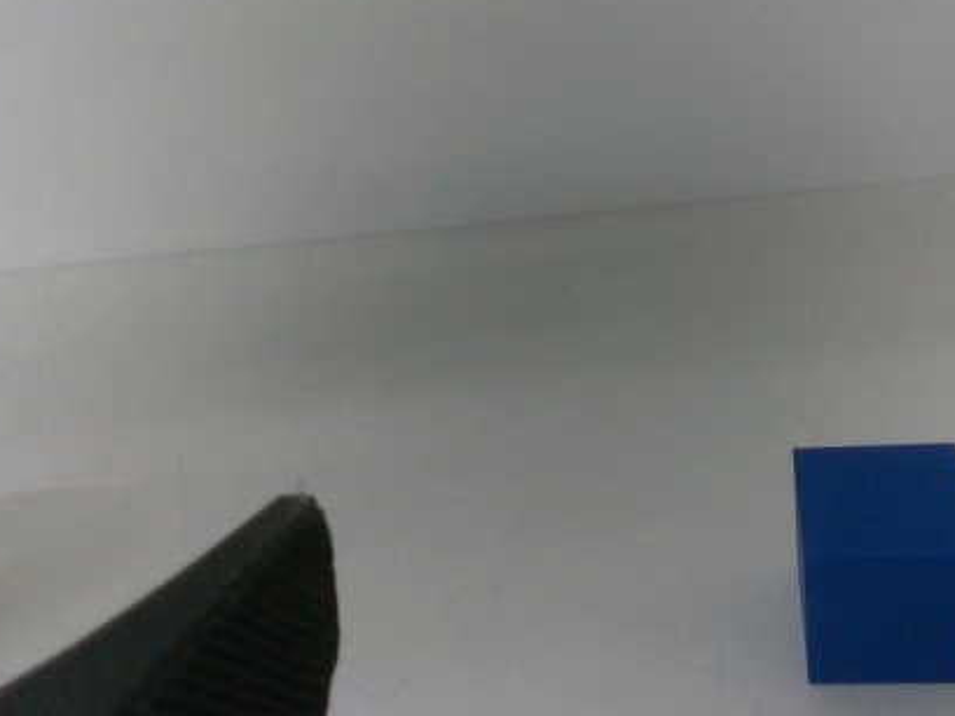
(1) From the tips of the fingers, how far forward along the approach axis is the blue cube (mm)? A rough figure will do.
Solution: 161 mm.
